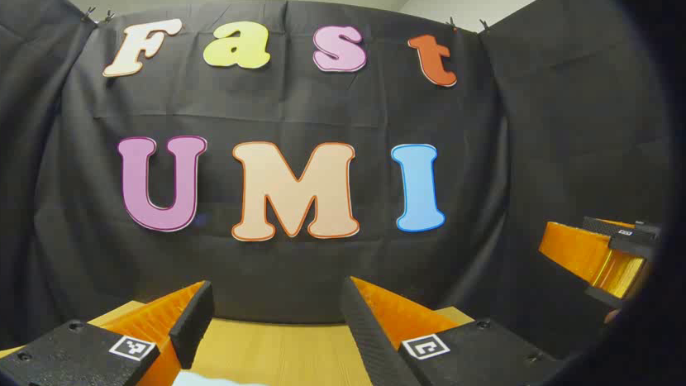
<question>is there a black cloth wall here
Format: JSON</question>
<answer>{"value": true}</answer>
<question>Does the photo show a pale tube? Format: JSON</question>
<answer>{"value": false}</answer>
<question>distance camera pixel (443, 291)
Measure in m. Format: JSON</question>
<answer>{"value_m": 0.817}</answer>
